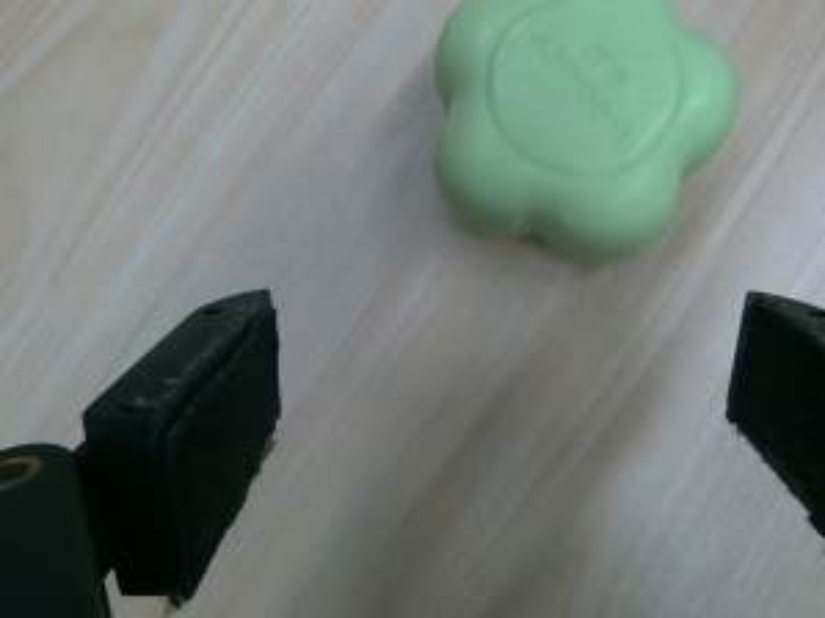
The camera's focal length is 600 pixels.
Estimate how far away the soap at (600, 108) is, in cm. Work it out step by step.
Real size ≈ 5.9 cm
Edge pixels: (445, 108), (735, 108)
Apparent size = 735 - 445 = 290 px
Depth = focal length · real size / apparent size = 600 · 5.9 / 290 = 12.2 cm
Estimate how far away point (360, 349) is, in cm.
15.1
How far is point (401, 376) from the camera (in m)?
0.149
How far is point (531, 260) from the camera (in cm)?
15.0
